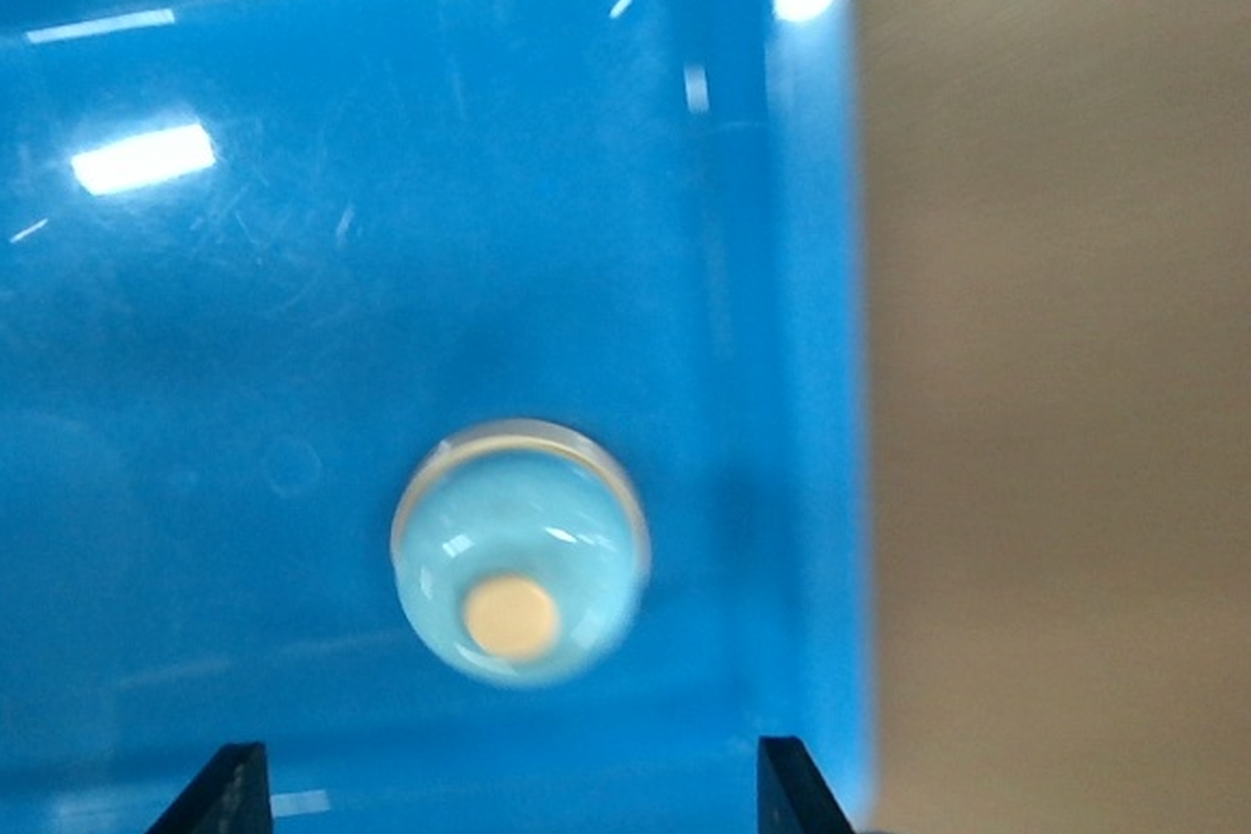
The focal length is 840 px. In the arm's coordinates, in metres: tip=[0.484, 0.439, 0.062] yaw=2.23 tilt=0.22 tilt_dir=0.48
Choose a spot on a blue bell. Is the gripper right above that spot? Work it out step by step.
Blue bell: pixel (521, 574)
Where the gripper would land: (523, 677)
Gap right in the image ≈ 0.001 m
Gap up in the image ≈ 0.027 m
Image right, in the arm's axes = (cos(yaw), sin(yaw)) = (cos(2.23), sin(2.23)) = (-0.612, 0.790)
Image up, in the arm's axes = (-sin(yaw), cos(yaw)) = (-0.790, -0.612)
Move = gap right × image right + gap up × image up = 0.001 × (-0.612, 0.790) + 0.027 × (-0.790, -0.612) = (-0.022, -0.016) m
New position = tip + move = (0.484, 0.439) + (-0.022, -0.016) = (0.462, 0.423) m
Length of the move = √((-0.022)² + (-0.016)²) = 0.027 m
Lined up (within 0.02 m)? 0.027 ≥ 0.02, so no
